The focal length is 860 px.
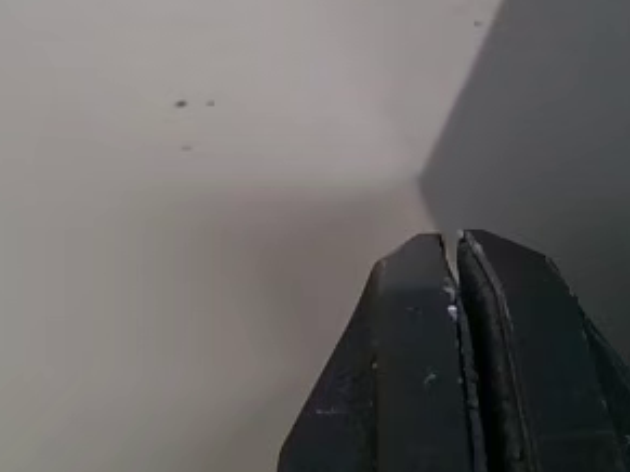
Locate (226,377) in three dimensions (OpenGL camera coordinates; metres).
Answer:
(-0.010, -0.017, -0.104)

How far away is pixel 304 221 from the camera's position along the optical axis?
0.119 m

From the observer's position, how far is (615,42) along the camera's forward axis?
8.6 cm

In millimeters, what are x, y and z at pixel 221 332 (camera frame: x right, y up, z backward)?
(-11, -12, -107)

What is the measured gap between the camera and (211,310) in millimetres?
108

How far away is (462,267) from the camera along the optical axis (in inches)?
3.51

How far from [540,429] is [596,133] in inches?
1.62

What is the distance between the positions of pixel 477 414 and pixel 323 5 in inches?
3.76

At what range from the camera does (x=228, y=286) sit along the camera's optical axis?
0.363ft

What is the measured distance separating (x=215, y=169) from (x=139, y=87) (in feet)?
0.059

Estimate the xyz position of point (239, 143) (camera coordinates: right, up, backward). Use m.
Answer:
(-0.011, 0.013, -0.125)

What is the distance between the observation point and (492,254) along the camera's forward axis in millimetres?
87

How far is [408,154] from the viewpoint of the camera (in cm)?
13.2

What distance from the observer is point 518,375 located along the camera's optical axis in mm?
68

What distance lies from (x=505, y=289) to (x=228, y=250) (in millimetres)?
45

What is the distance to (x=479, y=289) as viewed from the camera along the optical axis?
8.2cm
